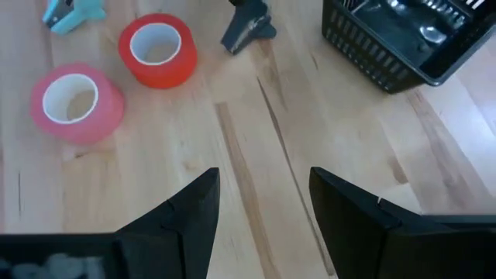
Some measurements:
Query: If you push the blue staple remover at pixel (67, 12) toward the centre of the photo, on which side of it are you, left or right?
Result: left
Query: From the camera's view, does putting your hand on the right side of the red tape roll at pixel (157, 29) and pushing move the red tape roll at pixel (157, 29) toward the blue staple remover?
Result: yes
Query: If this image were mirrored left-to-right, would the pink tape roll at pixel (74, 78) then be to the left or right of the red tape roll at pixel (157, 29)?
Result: right
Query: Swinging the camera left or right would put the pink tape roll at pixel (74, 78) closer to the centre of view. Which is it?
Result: left
